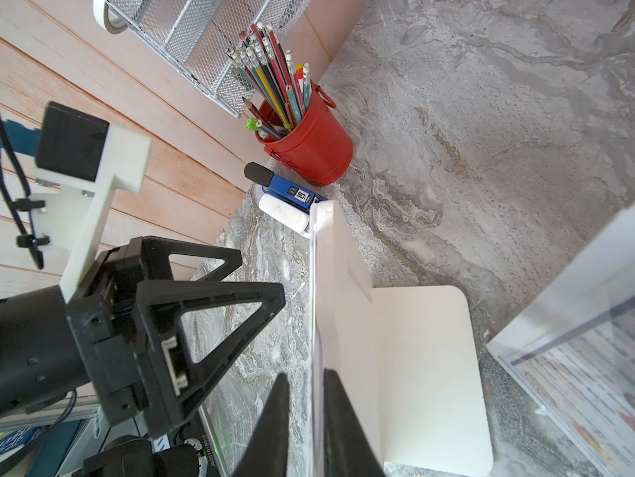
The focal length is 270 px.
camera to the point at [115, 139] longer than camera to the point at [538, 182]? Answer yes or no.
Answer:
No.
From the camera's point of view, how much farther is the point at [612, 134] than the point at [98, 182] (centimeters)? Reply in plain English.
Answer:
Roughly 10.5cm farther from the camera.
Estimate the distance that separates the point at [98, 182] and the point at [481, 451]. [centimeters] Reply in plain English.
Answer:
About 34.0cm, straight-line.
